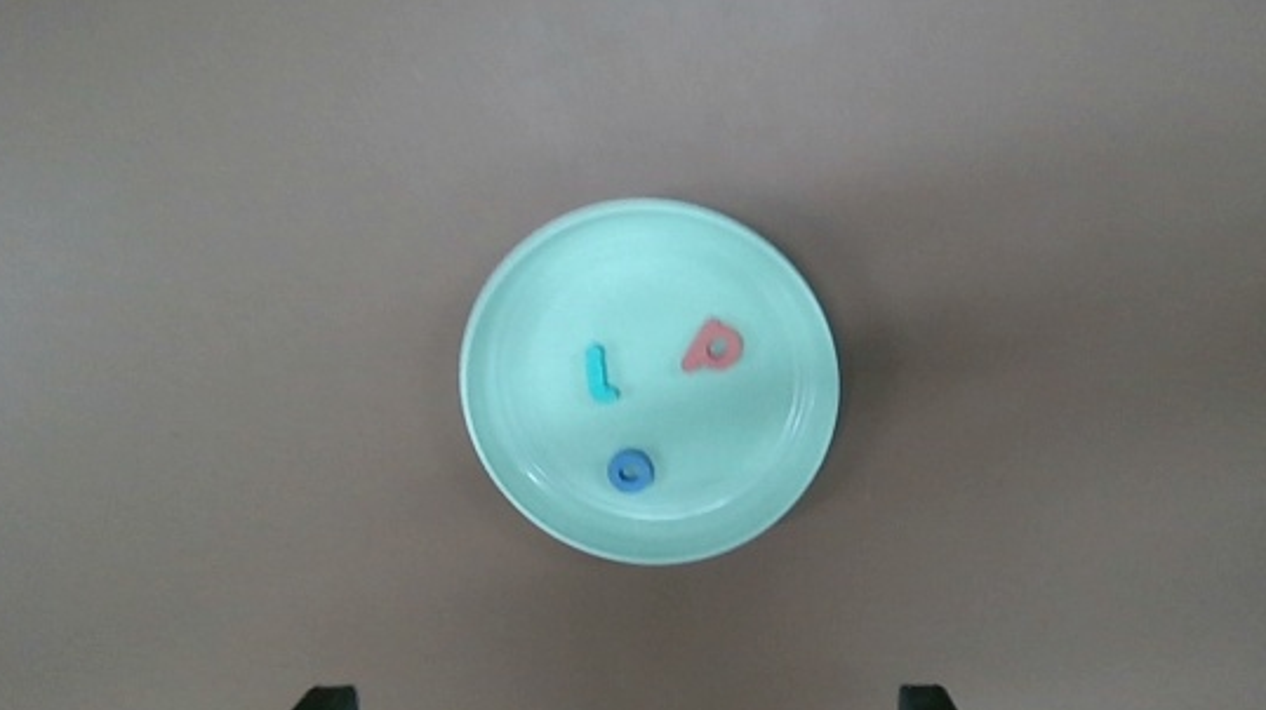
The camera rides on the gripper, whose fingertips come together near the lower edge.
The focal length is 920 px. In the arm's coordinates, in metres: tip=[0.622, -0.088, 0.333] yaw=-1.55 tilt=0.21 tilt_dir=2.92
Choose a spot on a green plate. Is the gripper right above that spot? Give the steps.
Green plate: at (657, 271)
Where the gripper would land: (701, 296)
Offset right in the picture ≈ -0.023 m
Offset up in the picture ≈ 0.013 m
Picture right, in the arm's axes = (cos(yaw), sin(yaw)) = (cos(-1.55), sin(-1.55)) = (0.021, -1.000)
Picture up, in the arm's axes = (-sin(yaw), cos(yaw)) = (1.000, 0.021)
Move = offset right * picture right + offset up * picture up = -0.023 * (0.021, -1.000) + 0.013 * (1.000, 0.021) = (0.013, 0.023) m
Goal = tip + move = (0.622, -0.088) + (0.013, 0.023) = (0.635, -0.065) m
Length of the move = sqrt(0.013^2 + 0.023^2) = 0.026 m
Lined up (within 0.02 m)? 0.026 >= 0.02, so no
